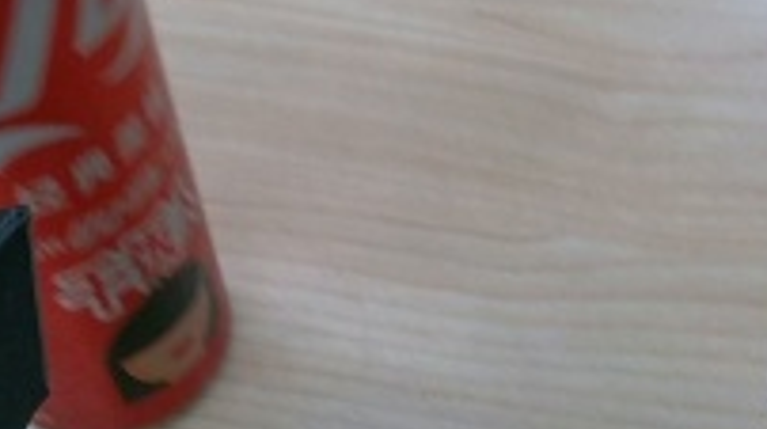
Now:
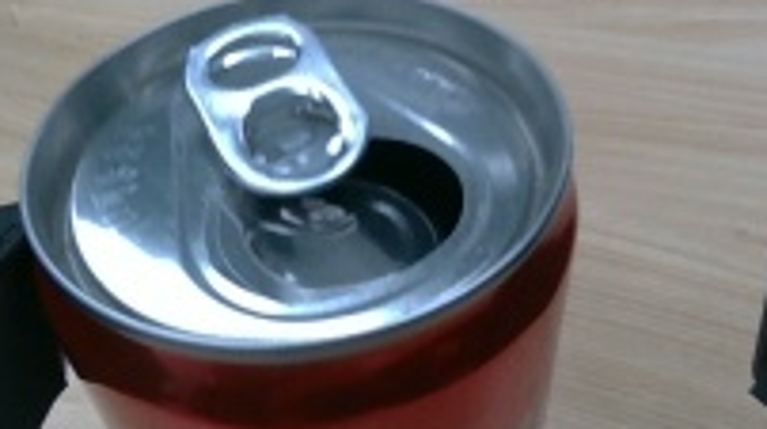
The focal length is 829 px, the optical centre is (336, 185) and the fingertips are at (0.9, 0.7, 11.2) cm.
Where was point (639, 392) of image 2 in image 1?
[374, 136]
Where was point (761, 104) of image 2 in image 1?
out of view
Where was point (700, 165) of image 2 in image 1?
out of view
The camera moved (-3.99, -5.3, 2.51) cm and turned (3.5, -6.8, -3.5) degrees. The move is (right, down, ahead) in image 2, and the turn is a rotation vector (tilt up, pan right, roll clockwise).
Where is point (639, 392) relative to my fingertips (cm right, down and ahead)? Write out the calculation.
In image 1: (374, 136)
Lens distortion: small
With the camera's turn undone = (374, 136) rotated by (-3.5, 6.8, 3.5) degrees = (475, 192)
Shift in y = 192 − 392 = -200 px
Pixels from centre = 192 − 185 = 7 px
Depth = (focal length × move down − pixels from centre × move ahead) ÷ shift = (829 × (-5.3) − 7 × 2.51) ÷ (-200) = (-4393.7 − 17.57) ÷ (-200) = -4411.27 ÷ (-200) = 22.1 cm
Right of the camera = (x − centre x) × depth ÷ focal length = (639 − 336) × 22.1 ÷ 829 = 8.1 cm
Down from the camera = (y − centre y) × depth ÷ focal length = (392 − 185) × 22.1 ÷ 829 = 5.5 cm
From the fingertips = (right, down, depth) − fingertips = (8.1, 5.5, 22.1) − (0.9, 0.7, 11.2) = (7.2, 4.8, 10.9) cm
Between the fingers? no
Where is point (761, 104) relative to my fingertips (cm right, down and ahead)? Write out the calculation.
In image 1: out of view, so can't triangulate
Estimated depth ≈ 29.8 cm
Right of the camera = (x − centre x) × depth ÷ focal length = (761 − 336) × 29.8 ÷ 829 = 15.3 cm
Down from the camera = (y − centre y) × depth ÷ focal length = (104 − 185) × 29.8 ÷ 829 = -2.9 cm
From the fingertips = (right, down, depth) − fingertips = (15.3, -2.9, 29.8) − (0.9, 0.7, 11.2) = (14.4, -3.6, 18.6) cm
Between the fingers? no
